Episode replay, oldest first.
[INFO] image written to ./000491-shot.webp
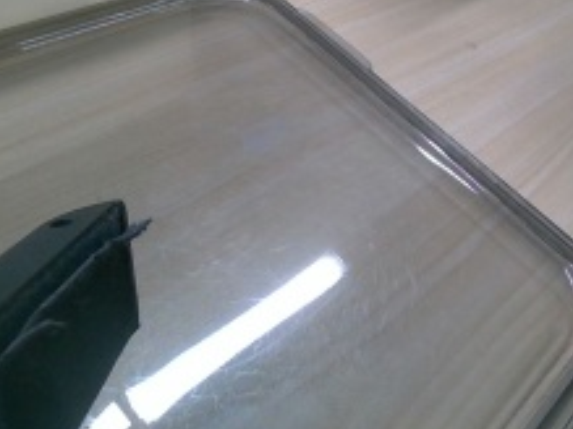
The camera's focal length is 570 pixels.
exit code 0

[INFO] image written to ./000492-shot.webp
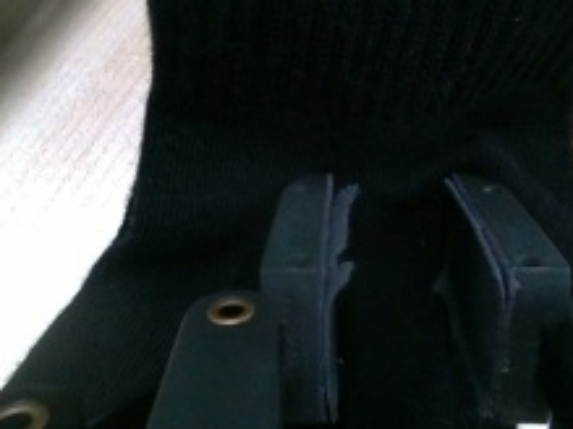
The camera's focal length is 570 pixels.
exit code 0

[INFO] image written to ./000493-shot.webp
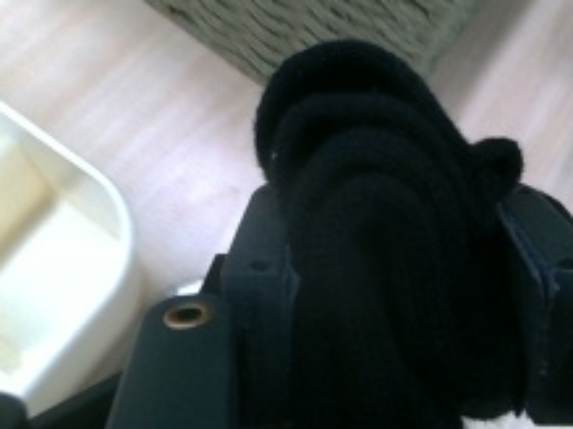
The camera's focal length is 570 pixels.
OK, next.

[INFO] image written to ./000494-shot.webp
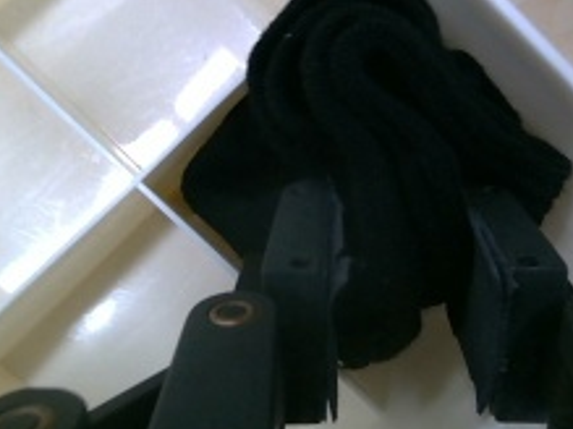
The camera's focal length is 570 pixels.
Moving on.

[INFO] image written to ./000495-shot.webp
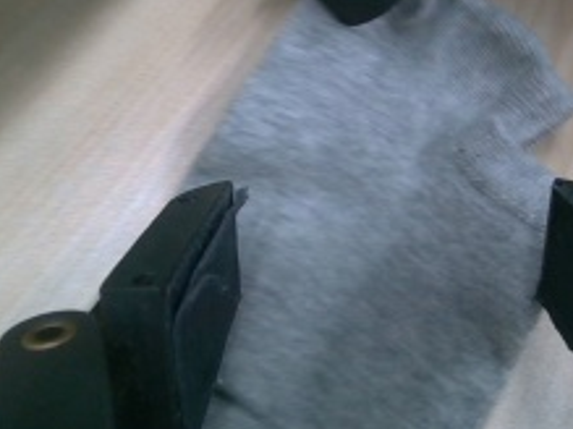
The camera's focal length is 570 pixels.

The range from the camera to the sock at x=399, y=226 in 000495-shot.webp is 0.121 m.
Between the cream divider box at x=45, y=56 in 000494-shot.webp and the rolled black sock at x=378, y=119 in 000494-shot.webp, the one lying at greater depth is the cream divider box.
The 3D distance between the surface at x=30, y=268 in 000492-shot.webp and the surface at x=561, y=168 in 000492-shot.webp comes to 0.100 m.
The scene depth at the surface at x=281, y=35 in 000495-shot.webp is 0.136 m.
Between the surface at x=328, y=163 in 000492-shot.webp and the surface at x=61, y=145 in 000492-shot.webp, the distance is 0.056 m.
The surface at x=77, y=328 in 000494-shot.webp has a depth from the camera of 0.148 m.
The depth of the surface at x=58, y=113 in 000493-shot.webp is 0.253 m.
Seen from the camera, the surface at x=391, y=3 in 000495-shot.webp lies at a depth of 0.121 m.
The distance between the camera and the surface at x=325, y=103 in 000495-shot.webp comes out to 0.131 m.
